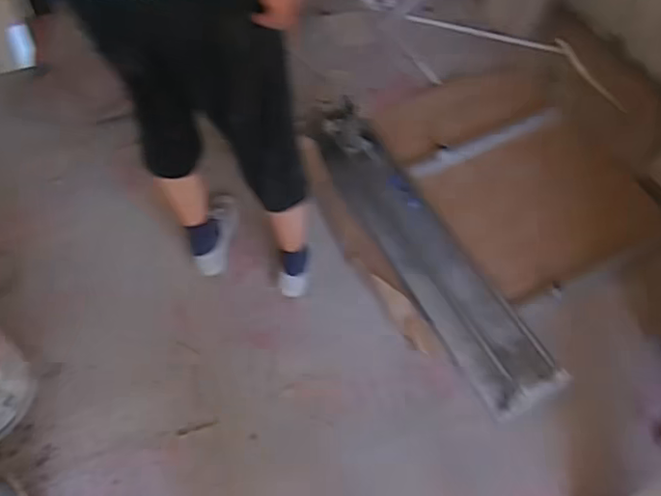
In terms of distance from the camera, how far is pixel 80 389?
1.32m

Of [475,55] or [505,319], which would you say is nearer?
[505,319]

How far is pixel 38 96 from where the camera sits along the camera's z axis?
174.8 centimetres

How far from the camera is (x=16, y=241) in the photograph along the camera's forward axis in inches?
59.73

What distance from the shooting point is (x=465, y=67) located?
1.83m

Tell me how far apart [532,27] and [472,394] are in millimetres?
1252

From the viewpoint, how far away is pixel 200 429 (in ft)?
4.25

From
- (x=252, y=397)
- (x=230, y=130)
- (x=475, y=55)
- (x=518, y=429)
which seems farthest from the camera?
(x=475, y=55)

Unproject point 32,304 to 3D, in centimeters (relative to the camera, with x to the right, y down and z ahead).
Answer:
(-76.8, 14.5, 152.2)

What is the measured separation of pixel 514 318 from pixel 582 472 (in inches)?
14.02

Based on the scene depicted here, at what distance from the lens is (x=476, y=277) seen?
1354mm

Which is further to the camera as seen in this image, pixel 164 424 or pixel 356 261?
pixel 356 261

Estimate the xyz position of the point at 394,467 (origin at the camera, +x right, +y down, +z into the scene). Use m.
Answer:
(0.137, 0.470, 1.261)

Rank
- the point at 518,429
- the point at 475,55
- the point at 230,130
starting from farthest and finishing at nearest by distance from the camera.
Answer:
the point at 475,55 > the point at 518,429 > the point at 230,130

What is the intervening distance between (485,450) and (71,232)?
3.840ft

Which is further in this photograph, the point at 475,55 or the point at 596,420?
the point at 475,55

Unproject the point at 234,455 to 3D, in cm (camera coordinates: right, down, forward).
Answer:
(-20.9, 45.0, 127.6)

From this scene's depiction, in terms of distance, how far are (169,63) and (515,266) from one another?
0.90 metres

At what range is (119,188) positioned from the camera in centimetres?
164.0

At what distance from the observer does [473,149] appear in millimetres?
1509

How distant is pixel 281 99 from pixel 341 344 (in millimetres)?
585

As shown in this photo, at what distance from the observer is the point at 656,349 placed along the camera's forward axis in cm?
131.7

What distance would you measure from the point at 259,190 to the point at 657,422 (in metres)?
1.02
